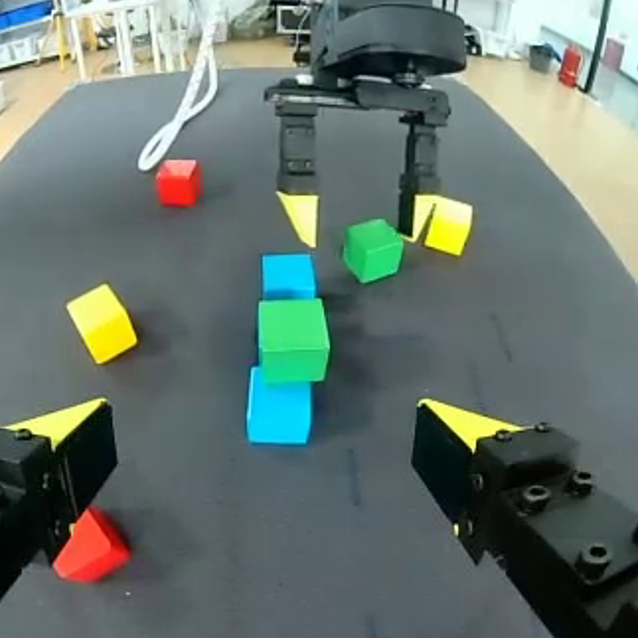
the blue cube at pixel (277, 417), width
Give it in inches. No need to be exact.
1 in
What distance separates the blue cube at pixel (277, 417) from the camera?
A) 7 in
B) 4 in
A) 7 in
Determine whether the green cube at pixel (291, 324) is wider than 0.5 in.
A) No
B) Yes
B) Yes
